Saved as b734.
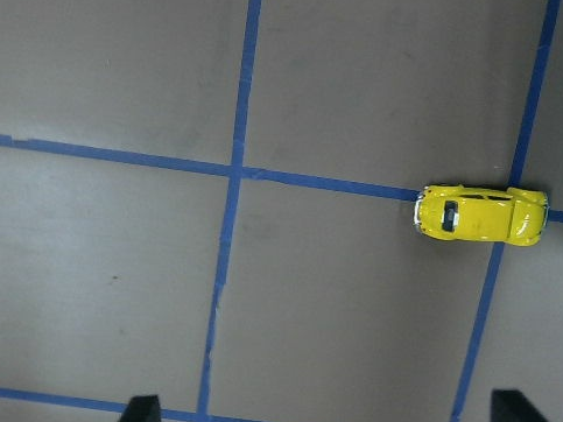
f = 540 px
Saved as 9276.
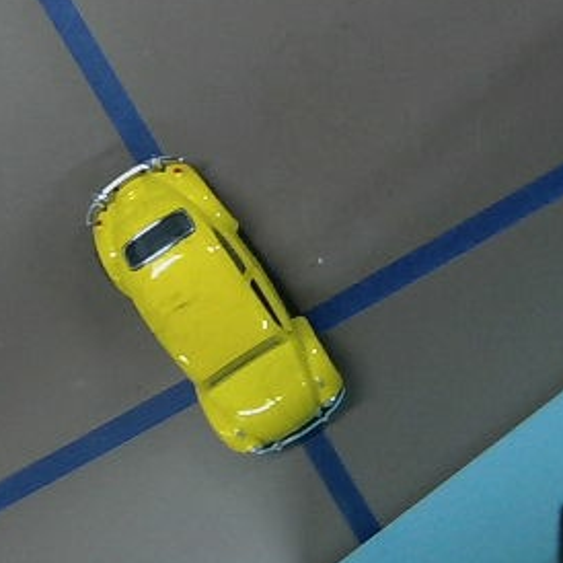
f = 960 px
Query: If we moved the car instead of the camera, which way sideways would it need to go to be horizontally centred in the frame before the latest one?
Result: left
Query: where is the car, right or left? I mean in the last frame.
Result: left
